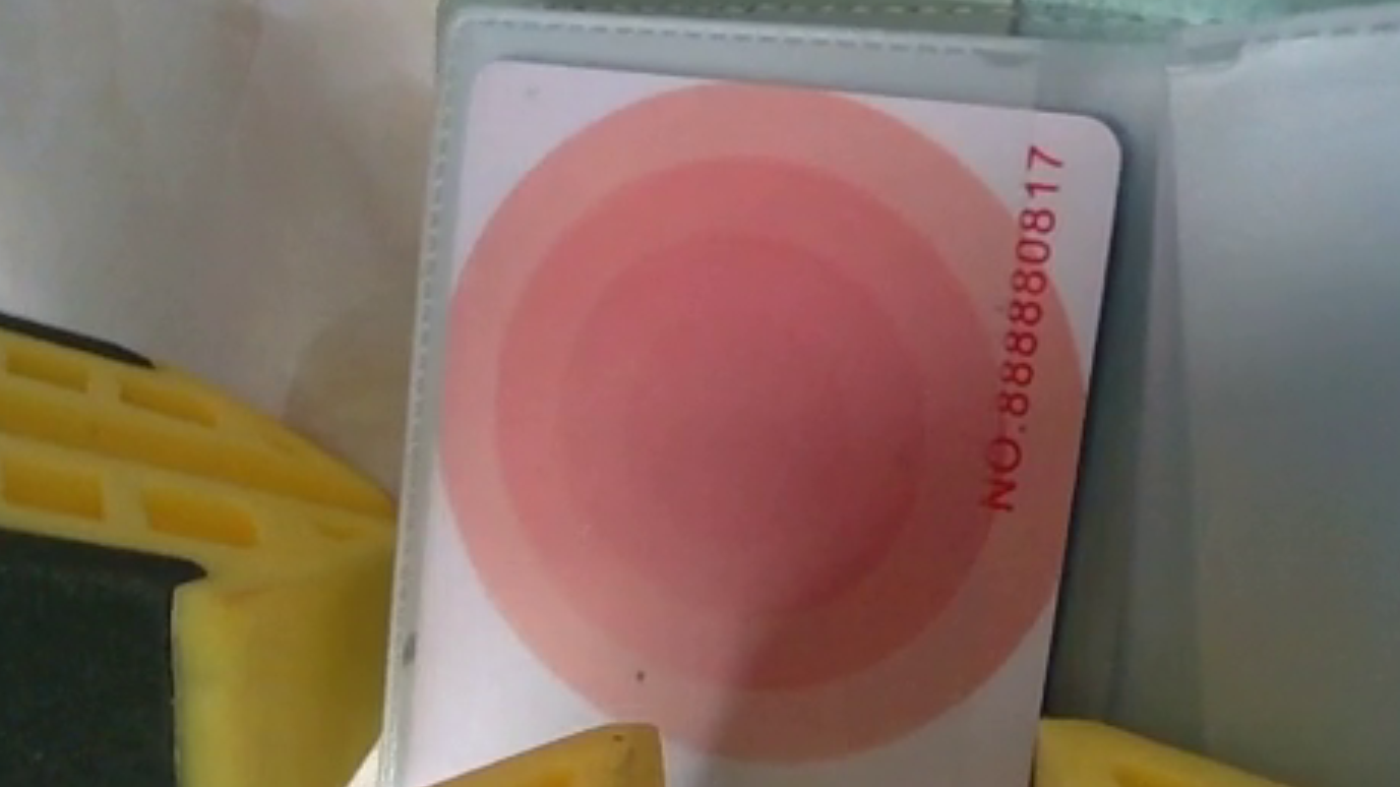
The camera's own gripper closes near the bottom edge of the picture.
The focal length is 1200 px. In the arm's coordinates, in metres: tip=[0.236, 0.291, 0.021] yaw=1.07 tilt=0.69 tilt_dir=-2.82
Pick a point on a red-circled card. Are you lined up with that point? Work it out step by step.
Red-circled card: at (745, 440)
Where the gripper would land if lowered straight down: (861, 772)
Offset right in the image ≈ -0.010 m
Offset up in the image ≈ 0.026 m
Image right, in the arm's axes = (cos(yaw), sin(yaw)) = (cos(1.07), sin(1.07)) = (0.480, 0.877)
Image up, in the arm's axes = (-sin(yaw), cos(yaw)) = (-0.877, 0.480)
Move = offset right × image right + offset up × image up = -0.010 × (0.480, 0.877) + 0.026 × (-0.877, 0.480) = (-0.028, 0.004) m
Target = tip + move = (0.236, 0.291) + (-0.028, 0.004) = (0.208, 0.295) m
Length of the move = √((-0.028)² + 0.004²) = 0.028 m
Lined up (within 0.02 m)? 0.028 ≥ 0.02, so no
